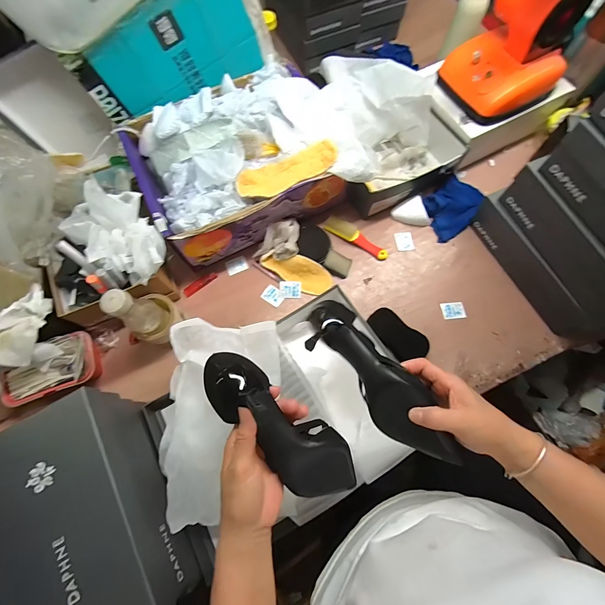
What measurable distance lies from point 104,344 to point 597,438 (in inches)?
48.84

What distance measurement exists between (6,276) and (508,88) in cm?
102.7

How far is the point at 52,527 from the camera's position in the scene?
38.7 centimetres

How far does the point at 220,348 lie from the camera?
52.3 cm

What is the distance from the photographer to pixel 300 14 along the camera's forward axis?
755mm

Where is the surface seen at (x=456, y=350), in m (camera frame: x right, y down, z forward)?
(0.313, 0.097, 0.644)

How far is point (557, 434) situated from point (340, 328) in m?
0.841

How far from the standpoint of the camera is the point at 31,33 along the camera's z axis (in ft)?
1.599

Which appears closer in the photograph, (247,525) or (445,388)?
(247,525)

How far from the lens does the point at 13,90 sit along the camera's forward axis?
0.578 metres

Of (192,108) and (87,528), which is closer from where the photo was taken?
(87,528)

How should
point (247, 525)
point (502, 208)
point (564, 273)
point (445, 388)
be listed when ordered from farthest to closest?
1. point (502, 208)
2. point (564, 273)
3. point (445, 388)
4. point (247, 525)

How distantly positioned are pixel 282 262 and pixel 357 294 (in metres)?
0.175

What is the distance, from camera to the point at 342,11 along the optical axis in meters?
0.750

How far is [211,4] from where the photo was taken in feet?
1.889

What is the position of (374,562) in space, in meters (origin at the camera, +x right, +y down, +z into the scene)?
(0.075, 0.270, 0.328)

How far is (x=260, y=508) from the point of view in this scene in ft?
1.019

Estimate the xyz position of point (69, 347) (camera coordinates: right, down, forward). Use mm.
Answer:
(-440, 86, 596)

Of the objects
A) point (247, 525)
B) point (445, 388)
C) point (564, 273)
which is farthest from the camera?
point (564, 273)

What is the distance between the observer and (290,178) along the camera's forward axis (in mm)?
612

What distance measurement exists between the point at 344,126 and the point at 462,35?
46.2 centimetres

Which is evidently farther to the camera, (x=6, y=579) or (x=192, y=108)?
(x=192, y=108)

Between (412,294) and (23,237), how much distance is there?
76.4 cm
